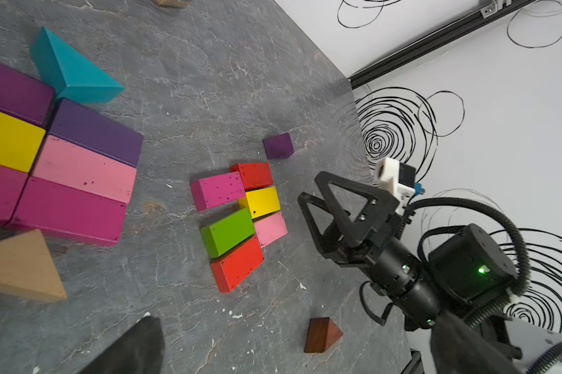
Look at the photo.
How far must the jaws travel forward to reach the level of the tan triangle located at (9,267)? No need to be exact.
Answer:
5 centimetres.
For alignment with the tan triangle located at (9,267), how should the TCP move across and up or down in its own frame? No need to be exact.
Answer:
Left by 15 centimetres, then down by 2 centimetres.
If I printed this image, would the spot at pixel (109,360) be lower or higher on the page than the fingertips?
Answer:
Lower.
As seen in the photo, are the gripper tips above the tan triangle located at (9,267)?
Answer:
No.
